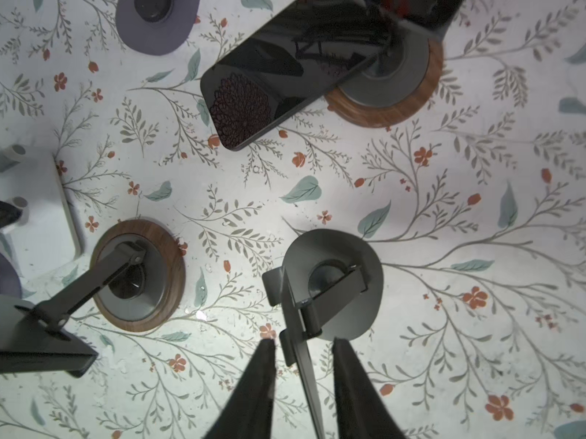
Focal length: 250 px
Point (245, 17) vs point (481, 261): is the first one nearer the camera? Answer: no
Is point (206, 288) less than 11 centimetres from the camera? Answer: no
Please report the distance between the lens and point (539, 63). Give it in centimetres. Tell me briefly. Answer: Close to 16.5 centimetres.
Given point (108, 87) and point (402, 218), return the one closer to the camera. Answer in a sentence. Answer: Point (402, 218) is closer.
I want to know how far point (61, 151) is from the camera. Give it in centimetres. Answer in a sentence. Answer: That's 25.0 centimetres.
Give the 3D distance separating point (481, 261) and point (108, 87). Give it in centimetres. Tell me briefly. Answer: Estimated: 35.3 centimetres.
